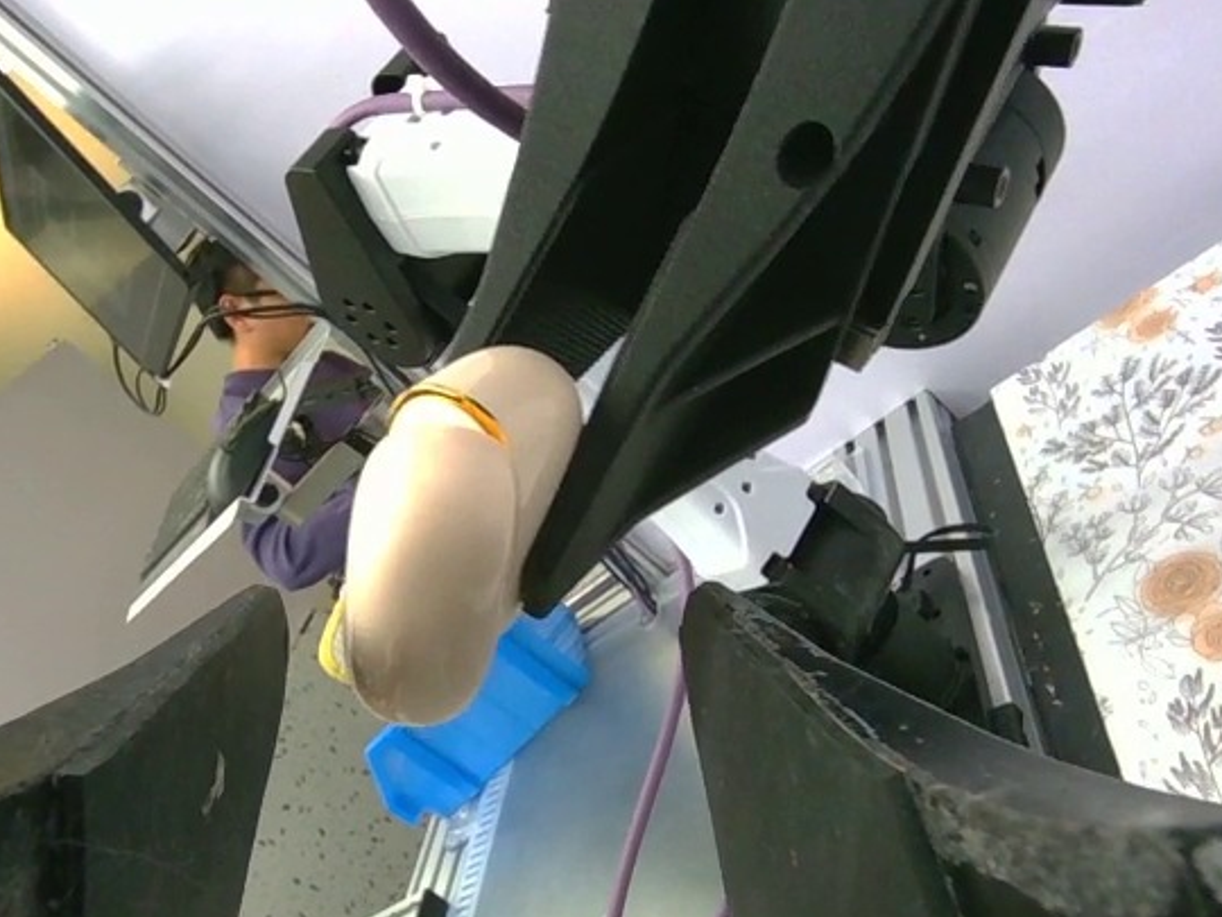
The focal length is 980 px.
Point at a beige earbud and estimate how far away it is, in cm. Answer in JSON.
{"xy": [462, 469], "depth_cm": 12.7}
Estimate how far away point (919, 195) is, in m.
0.17
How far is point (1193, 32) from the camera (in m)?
0.60
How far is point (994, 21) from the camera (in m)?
0.15
